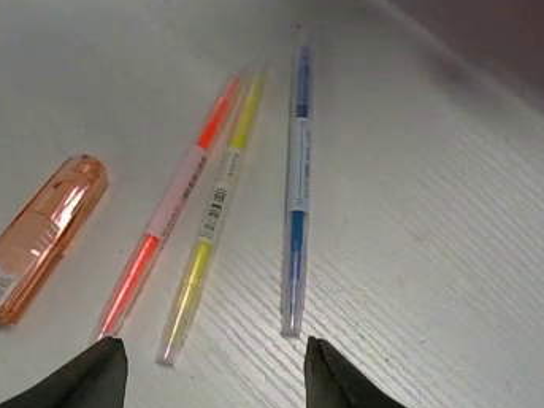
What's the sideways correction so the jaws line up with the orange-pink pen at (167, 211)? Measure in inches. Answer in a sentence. The lateral shift required before the jaws line up with the orange-pink pen at (167, 211) is 1.0 inches left.
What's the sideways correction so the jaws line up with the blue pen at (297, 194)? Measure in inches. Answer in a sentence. The lateral shift required before the jaws line up with the blue pen at (297, 194) is 1.2 inches right.
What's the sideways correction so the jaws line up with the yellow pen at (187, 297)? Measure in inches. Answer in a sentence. The lateral shift required before the jaws line up with the yellow pen at (187, 297) is 0.6 inches left.
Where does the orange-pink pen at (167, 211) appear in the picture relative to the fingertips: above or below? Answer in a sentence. The orange-pink pen at (167, 211) appears above the fingertips in the picture.
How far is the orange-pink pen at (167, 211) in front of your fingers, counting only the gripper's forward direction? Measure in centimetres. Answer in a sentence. Along where the gripper points, the separation between its tips and the orange-pink pen at (167, 211) is 11.6 centimetres.
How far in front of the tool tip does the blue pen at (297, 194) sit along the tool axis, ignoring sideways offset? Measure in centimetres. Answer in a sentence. The along-axis distance from the fingertips to the blue pen at (297, 194) works out to 12.3 centimetres.
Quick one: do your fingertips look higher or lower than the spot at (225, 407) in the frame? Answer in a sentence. In the frame, the fingertips appear higher than the spot at (225, 407).
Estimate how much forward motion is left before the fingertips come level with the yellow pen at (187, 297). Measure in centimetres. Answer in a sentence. For the fingertips to be even with the yellow pen at (187, 297), the arm must advance 8.0 centimetres.
